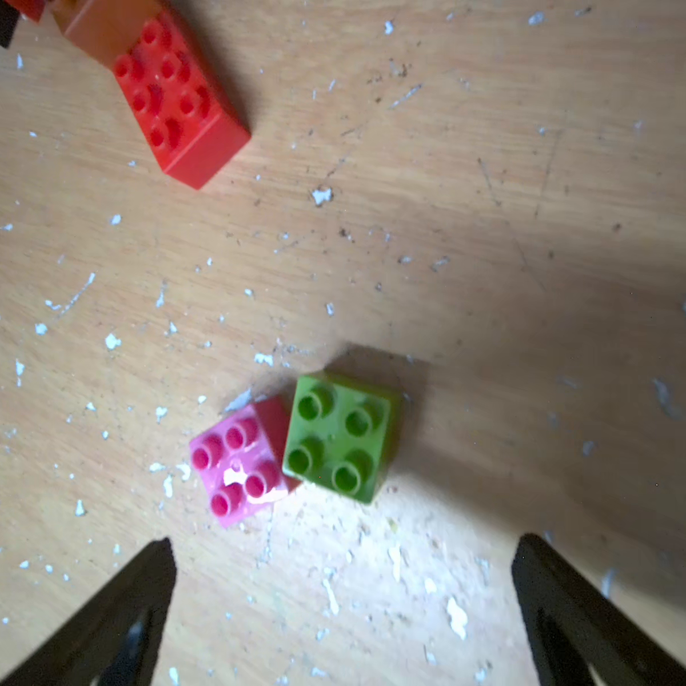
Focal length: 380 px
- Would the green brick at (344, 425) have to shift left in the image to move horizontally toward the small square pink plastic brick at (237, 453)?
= yes
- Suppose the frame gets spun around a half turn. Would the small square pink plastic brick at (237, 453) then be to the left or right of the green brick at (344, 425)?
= right
